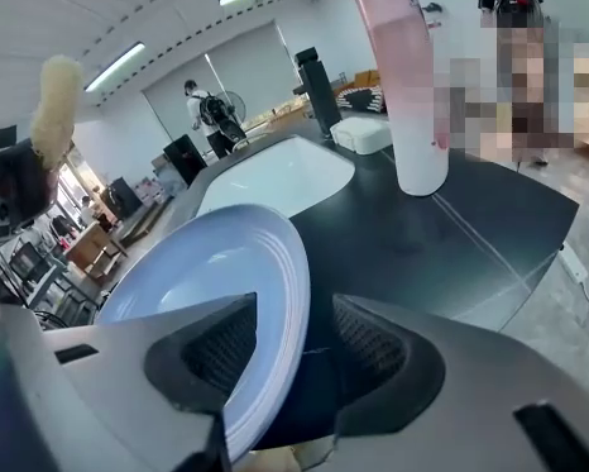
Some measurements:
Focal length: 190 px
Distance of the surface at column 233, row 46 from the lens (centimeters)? 268.4cm
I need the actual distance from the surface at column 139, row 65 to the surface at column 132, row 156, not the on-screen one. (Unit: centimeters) 209.5cm
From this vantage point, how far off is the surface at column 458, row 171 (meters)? 0.151m
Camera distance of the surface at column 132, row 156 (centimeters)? 346.2cm
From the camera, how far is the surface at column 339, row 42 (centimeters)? 271.5cm
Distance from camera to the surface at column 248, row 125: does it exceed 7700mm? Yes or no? no
